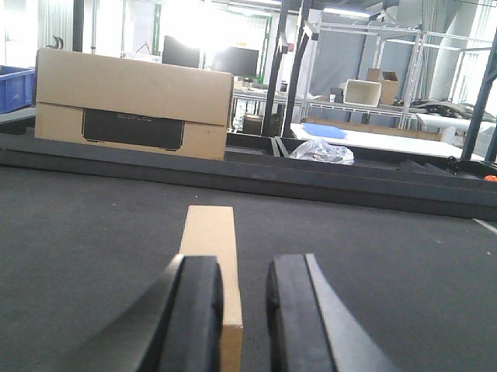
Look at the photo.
A grasp on the dark printed panel requires a jaw opening of about 2.9 inches.
For the package versus the dark printed panel, closer to the camera is the package.
The longest visible dimension of the dark printed panel is 9.8 inches.
